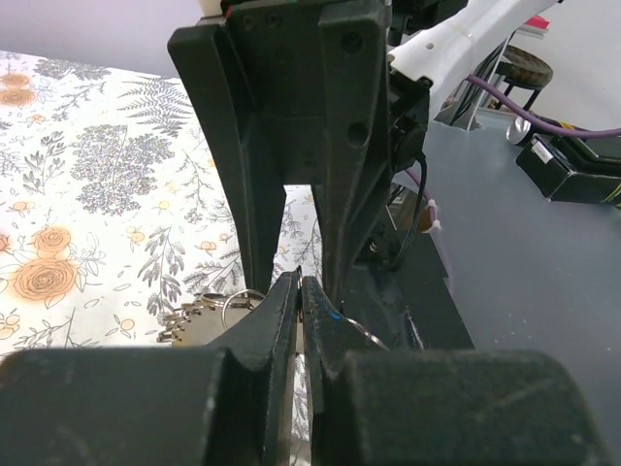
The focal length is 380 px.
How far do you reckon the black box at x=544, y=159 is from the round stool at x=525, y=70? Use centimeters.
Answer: 113.0cm
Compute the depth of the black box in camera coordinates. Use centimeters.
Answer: 56.6cm
